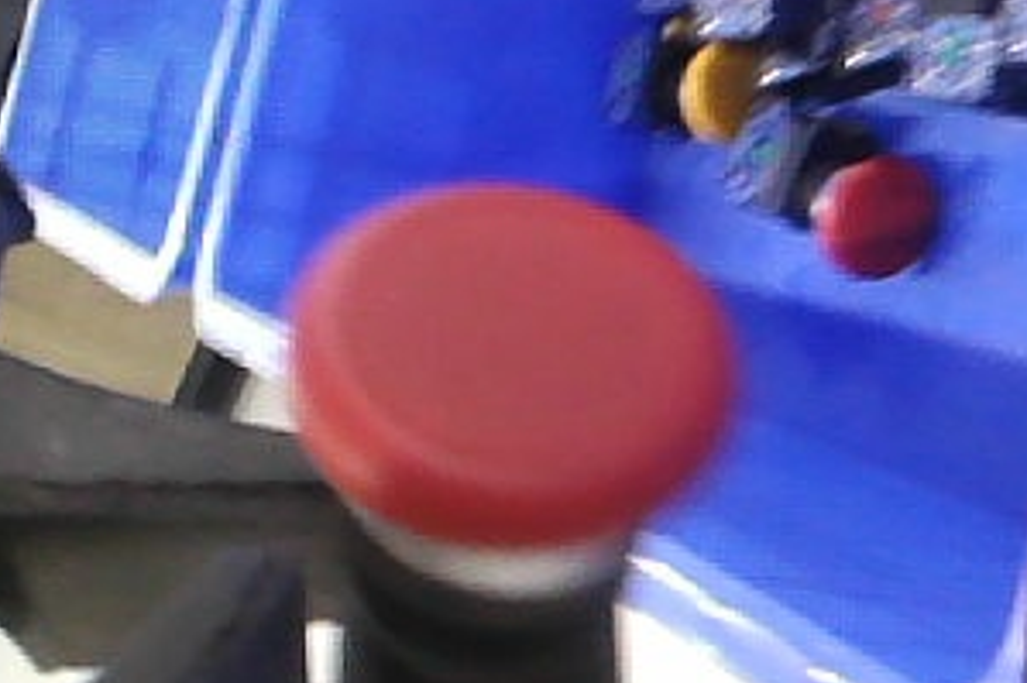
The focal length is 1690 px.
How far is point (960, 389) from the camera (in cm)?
48.6
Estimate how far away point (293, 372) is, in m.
0.136
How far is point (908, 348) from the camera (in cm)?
50.8
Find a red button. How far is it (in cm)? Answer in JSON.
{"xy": [510, 355], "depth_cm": 13.7}
